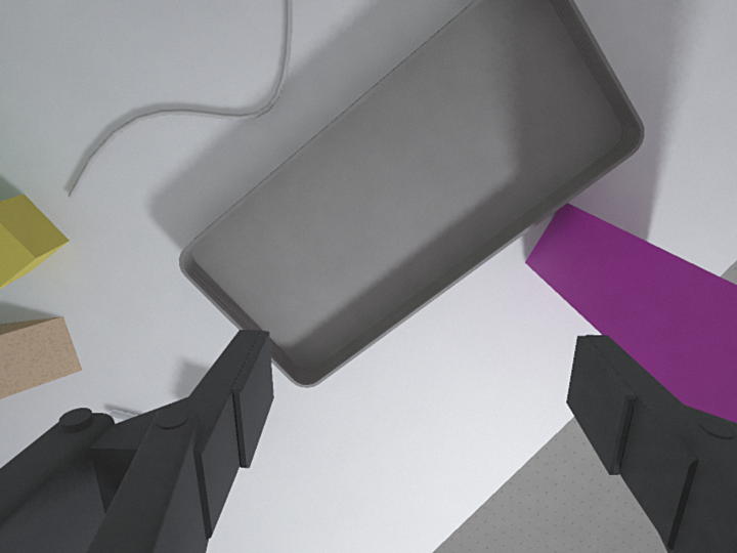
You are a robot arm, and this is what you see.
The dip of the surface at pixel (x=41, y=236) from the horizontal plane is 90°.
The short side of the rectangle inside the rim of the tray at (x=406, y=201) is 0.14 m.
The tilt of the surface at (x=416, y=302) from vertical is 1°.
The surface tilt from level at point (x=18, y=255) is 0°.
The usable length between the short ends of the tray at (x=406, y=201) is 0.30 m.
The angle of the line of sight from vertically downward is 20°.
